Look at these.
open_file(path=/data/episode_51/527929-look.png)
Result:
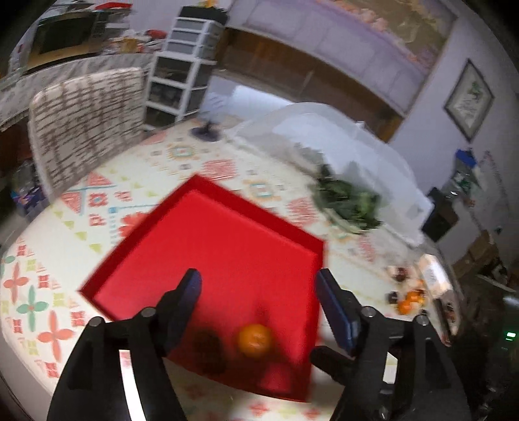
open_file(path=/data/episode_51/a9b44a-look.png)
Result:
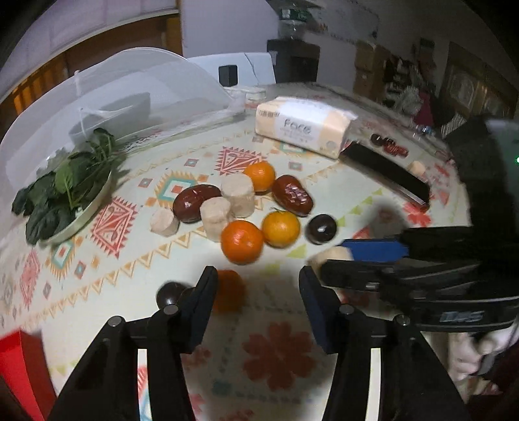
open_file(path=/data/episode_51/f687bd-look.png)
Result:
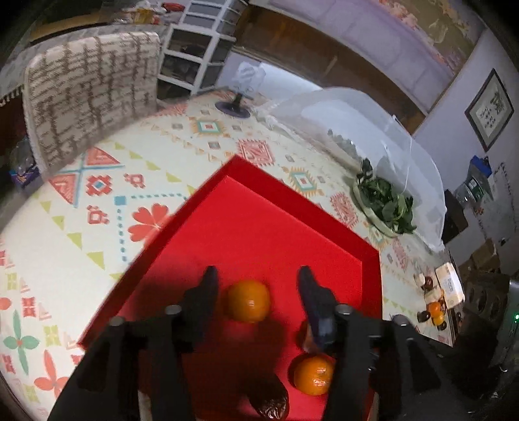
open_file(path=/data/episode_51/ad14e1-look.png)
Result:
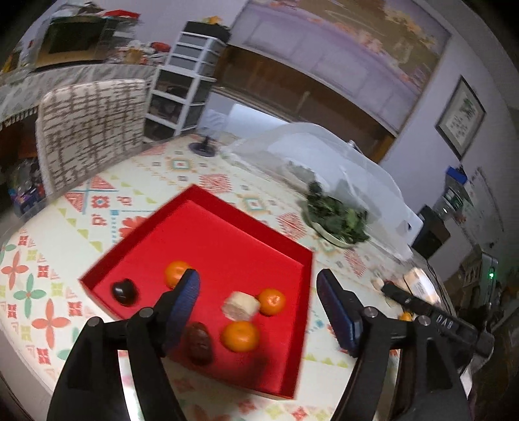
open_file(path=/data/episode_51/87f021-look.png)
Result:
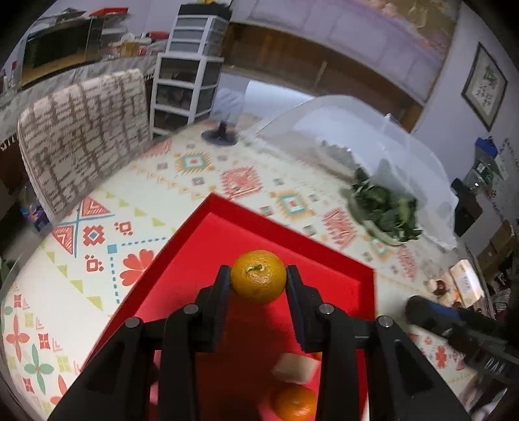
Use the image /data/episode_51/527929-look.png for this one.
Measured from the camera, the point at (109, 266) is 15.5 cm away.
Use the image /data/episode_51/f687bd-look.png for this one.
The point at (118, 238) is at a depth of 13.9 cm.
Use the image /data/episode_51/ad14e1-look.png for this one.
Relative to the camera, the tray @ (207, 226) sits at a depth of 29.9 cm.
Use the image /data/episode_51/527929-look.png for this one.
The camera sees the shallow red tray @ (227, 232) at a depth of 27.4 cm.
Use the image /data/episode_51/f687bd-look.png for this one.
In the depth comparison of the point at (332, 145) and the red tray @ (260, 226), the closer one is the red tray @ (260, 226).
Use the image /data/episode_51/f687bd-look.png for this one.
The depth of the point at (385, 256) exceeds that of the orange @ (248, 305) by 18.7 cm.
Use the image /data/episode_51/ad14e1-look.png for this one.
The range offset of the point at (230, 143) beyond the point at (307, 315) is 40.0 cm.
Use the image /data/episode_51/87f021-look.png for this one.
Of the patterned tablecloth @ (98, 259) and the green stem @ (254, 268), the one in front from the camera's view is the green stem.
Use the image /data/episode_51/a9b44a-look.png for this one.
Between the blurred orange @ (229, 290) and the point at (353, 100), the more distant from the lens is the point at (353, 100).
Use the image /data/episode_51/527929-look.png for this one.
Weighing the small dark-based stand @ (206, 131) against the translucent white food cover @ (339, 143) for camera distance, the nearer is the small dark-based stand.
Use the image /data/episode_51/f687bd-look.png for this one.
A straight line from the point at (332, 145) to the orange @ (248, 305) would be 42.2 cm long.
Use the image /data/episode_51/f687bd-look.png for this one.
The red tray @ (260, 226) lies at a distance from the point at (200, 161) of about 11.4 cm.
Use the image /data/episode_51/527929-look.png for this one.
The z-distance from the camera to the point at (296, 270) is 27.6 cm.
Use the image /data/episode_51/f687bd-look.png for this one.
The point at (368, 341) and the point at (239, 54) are 158.0 cm apart.
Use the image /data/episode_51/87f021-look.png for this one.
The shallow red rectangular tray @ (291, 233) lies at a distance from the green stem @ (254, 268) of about 13.3 cm.
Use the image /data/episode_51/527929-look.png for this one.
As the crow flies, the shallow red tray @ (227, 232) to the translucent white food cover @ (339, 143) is 48.8 cm.
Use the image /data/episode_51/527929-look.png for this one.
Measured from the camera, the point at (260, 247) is 28.0 cm away.
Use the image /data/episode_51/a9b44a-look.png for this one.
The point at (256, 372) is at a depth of 10.9 cm.
